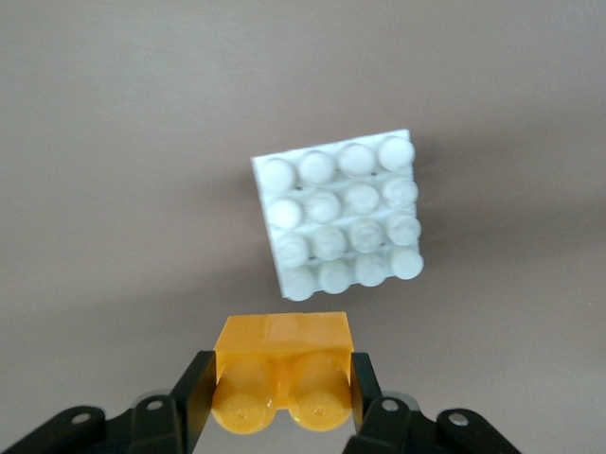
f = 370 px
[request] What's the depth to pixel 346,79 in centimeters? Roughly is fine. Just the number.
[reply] 29
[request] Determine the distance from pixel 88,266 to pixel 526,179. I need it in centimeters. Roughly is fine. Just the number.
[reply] 39
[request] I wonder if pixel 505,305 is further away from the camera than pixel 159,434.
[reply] yes
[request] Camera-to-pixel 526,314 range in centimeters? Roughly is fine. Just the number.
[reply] 37
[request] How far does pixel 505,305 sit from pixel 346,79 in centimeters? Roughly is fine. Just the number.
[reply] 27
